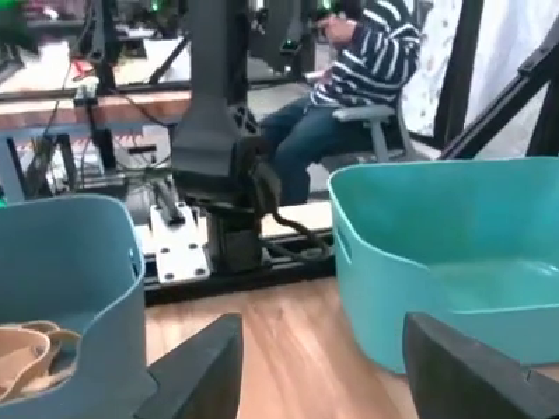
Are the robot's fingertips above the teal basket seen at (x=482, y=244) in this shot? no
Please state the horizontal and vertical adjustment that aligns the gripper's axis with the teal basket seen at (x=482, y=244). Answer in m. 0.200 to the right, then 0.100 down
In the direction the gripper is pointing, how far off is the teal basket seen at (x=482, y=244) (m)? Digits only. 0.371
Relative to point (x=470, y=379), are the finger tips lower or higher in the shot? higher
